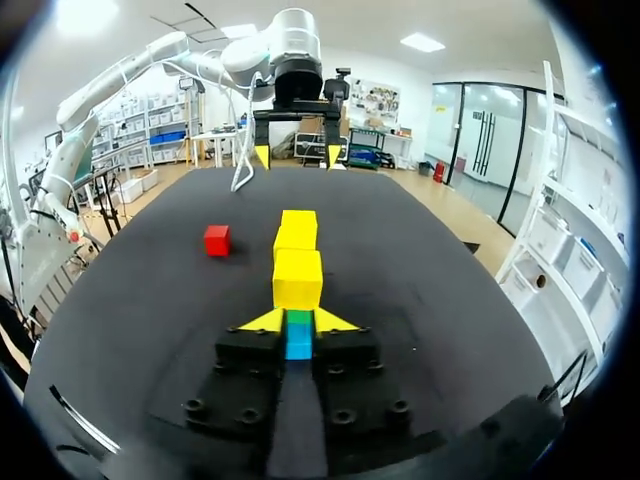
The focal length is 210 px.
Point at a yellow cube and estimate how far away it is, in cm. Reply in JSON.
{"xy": [298, 267], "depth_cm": 12.5}
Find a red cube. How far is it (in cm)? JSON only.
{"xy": [218, 234], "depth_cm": 26.3}
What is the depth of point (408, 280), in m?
0.250
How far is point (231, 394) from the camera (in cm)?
4.8
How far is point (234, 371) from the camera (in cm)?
6.0
